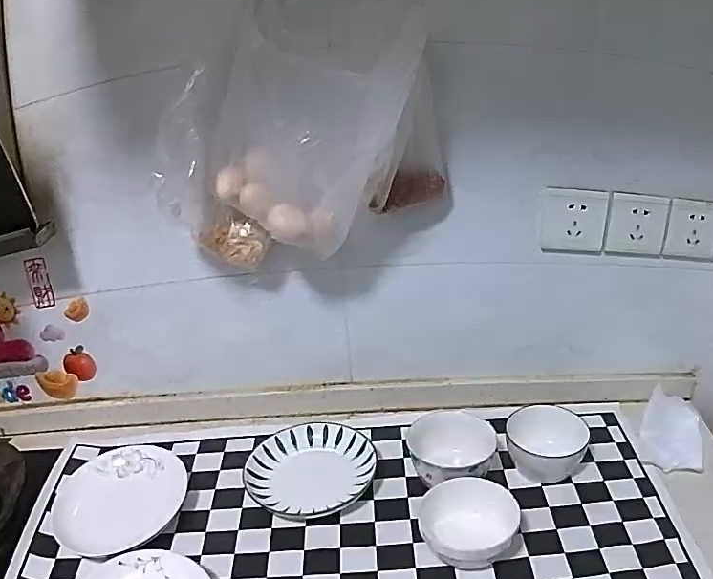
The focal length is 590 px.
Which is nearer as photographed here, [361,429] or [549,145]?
[549,145]

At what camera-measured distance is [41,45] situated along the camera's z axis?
670mm

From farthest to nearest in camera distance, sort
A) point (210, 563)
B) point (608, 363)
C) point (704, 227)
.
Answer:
1. point (608, 363)
2. point (704, 227)
3. point (210, 563)

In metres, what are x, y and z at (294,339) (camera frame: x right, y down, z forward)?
(-0.089, 0.070, 0.846)

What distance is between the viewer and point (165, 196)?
64.8 centimetres

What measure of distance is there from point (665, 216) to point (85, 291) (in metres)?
0.83

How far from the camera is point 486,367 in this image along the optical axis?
84.9 centimetres

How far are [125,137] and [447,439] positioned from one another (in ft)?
1.92

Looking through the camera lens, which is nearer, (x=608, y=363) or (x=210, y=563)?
(x=210, y=563)

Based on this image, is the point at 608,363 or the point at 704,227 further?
the point at 608,363

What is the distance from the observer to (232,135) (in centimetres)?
66.9

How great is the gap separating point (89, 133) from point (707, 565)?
3.174ft

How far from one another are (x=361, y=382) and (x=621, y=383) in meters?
0.40

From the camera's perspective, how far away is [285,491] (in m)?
0.73

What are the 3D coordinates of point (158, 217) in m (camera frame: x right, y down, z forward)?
(-0.271, -0.109, 0.775)

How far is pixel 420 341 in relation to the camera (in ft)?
2.75

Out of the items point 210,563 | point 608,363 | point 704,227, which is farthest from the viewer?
point 608,363

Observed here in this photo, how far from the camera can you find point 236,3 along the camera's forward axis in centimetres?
65.2

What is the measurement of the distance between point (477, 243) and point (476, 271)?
42 millimetres

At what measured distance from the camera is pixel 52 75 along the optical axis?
0.69 metres

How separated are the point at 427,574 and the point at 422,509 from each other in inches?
2.92

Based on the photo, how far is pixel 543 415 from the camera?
29.66 inches

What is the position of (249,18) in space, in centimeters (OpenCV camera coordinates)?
(-13.4, -32.0, 63.2)
